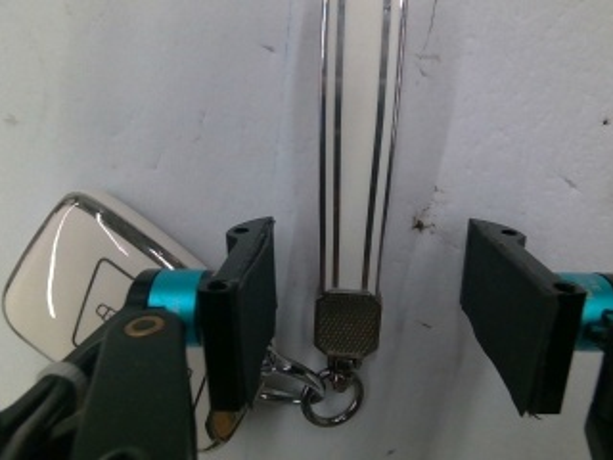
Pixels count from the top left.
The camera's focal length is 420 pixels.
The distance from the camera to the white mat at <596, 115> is 10cm.
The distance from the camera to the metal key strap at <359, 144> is 10cm.
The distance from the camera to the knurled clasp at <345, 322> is 10cm.
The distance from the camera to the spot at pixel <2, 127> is 11cm.
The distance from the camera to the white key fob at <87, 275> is 10cm.
